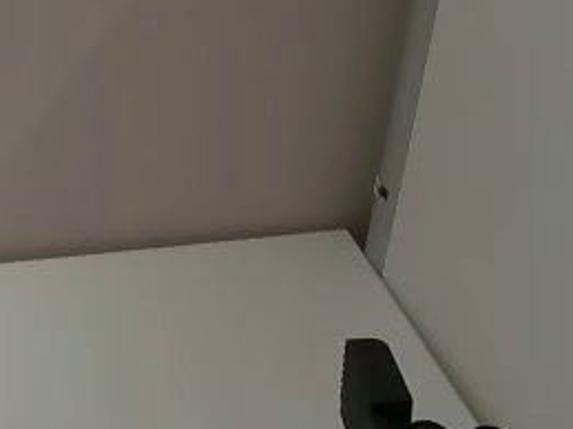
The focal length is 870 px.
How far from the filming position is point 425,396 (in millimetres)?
488

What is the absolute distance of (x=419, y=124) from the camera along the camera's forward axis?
50.5 cm

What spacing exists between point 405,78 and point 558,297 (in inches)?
6.38

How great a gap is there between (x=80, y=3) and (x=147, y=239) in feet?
0.556

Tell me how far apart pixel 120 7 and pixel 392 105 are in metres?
0.179

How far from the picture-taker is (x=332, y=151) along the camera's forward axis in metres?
0.567

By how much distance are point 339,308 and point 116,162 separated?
16.0 centimetres

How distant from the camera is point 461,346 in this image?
49.4 centimetres

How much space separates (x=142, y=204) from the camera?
1.782 ft

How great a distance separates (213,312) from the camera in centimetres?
52.0

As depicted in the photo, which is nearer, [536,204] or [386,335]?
[536,204]

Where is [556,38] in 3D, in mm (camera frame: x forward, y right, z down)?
(392, 114, -76)

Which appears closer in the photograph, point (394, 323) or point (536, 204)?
point (536, 204)

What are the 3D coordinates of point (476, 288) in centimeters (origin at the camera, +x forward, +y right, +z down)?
(47.4, 9.5, 3.7)

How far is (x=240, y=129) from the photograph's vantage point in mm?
534

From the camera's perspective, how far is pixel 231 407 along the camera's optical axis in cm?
46.2

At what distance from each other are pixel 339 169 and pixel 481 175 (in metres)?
0.136

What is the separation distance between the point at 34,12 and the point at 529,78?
249mm

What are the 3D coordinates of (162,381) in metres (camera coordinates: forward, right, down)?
(0.470, -0.067, 0.089)

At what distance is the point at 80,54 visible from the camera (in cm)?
47.1
